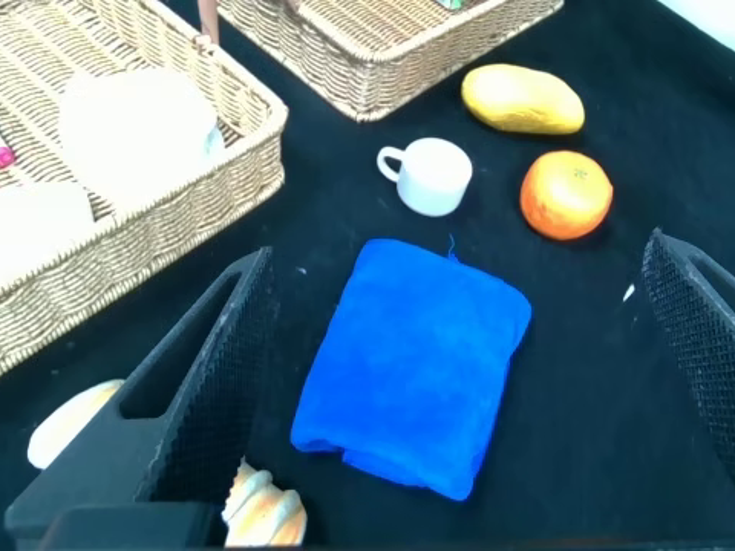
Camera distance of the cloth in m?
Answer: 0.298 metres.
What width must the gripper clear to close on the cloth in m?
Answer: 0.117 metres.
